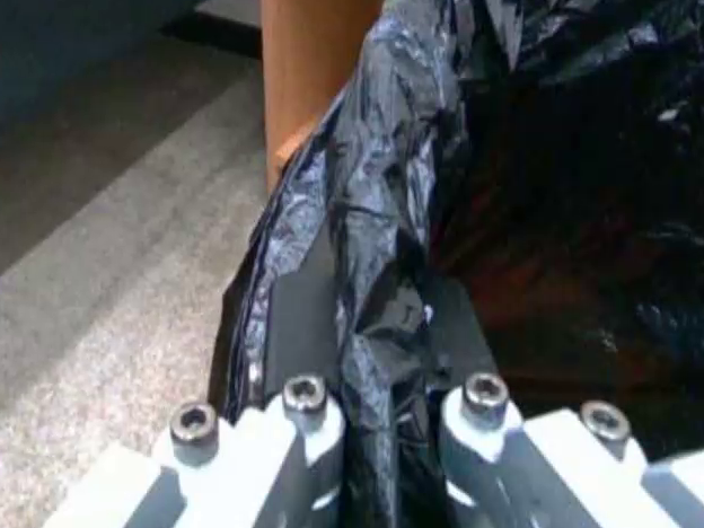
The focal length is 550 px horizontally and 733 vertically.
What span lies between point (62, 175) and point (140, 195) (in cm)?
13.2

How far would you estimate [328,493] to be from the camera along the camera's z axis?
3.63 inches

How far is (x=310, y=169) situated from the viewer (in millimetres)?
141

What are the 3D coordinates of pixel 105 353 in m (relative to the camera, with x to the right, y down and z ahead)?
(-0.268, 0.073, 0.574)

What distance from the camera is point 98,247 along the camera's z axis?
68.6 centimetres

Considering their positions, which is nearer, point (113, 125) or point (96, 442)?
point (96, 442)

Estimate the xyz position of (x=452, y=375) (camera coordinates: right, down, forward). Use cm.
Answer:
(1.8, 1.5, 10.3)

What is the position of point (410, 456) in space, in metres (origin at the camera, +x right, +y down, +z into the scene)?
(0.010, 0.025, 0.095)

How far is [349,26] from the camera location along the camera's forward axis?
80.1cm

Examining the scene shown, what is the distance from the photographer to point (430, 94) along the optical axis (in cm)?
12.7

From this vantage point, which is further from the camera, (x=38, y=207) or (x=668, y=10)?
(x=38, y=207)

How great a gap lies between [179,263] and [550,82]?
58.0 centimetres

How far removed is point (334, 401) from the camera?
9.8cm

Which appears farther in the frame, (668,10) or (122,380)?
(122,380)

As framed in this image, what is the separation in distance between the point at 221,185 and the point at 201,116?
0.178 m

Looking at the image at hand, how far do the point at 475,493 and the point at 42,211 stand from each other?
0.784 m

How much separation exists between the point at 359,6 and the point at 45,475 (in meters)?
0.623

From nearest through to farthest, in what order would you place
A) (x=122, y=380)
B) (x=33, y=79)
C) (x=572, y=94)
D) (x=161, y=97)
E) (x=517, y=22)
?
(x=517, y=22)
(x=572, y=94)
(x=33, y=79)
(x=122, y=380)
(x=161, y=97)

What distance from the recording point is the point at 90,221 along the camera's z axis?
2.359 ft

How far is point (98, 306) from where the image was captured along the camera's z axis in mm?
618

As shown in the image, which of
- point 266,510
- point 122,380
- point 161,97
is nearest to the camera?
point 266,510

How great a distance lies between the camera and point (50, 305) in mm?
614

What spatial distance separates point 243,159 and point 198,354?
1.037ft
